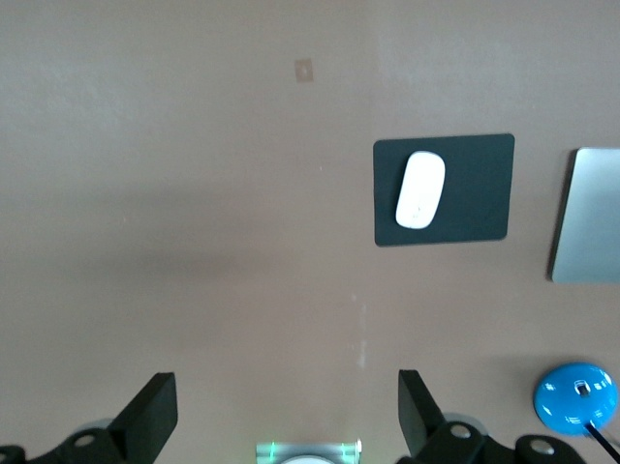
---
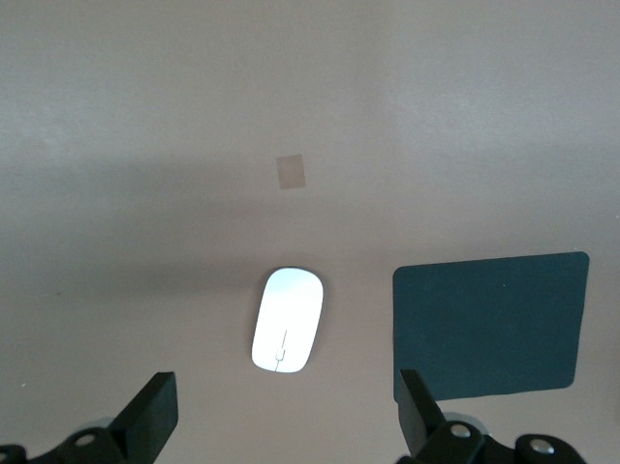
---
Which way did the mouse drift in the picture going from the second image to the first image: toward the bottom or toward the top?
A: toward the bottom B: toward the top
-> B
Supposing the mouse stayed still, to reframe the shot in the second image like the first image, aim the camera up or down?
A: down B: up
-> A
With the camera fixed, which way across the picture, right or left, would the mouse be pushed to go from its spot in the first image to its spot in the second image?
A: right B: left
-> B
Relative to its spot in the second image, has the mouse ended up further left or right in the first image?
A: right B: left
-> A
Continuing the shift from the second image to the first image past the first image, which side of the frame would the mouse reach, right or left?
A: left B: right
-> B
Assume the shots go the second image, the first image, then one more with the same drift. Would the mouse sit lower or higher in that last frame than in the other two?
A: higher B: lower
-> A
